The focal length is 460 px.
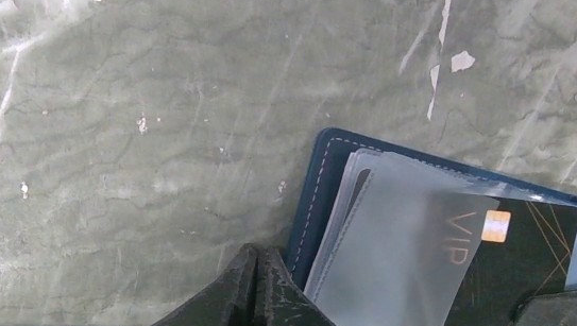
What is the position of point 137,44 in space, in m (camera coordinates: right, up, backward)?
(-0.043, 0.033, -0.131)

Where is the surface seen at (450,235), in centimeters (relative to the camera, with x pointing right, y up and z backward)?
(5.8, -2.6, -16.4)

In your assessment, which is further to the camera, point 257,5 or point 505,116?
point 505,116

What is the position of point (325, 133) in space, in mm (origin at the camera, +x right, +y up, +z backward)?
(12, 9, -149)

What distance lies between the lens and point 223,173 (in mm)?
144

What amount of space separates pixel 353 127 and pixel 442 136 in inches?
1.31

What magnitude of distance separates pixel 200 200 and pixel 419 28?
0.292 ft

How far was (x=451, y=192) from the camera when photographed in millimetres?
162

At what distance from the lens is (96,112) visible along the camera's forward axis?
13.1 centimetres

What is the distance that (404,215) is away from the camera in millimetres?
160

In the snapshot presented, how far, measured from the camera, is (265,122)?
5.68 inches

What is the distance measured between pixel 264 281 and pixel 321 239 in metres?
0.050

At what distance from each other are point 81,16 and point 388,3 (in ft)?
0.297

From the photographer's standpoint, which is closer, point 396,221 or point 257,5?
point 257,5

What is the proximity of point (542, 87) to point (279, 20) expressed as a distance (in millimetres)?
98

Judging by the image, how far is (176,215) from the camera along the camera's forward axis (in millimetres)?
142

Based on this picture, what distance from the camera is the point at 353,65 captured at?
0.148m

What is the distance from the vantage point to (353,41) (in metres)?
0.147

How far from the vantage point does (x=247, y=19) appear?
138mm

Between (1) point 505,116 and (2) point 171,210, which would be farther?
(1) point 505,116

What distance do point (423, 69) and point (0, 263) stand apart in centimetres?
14.5
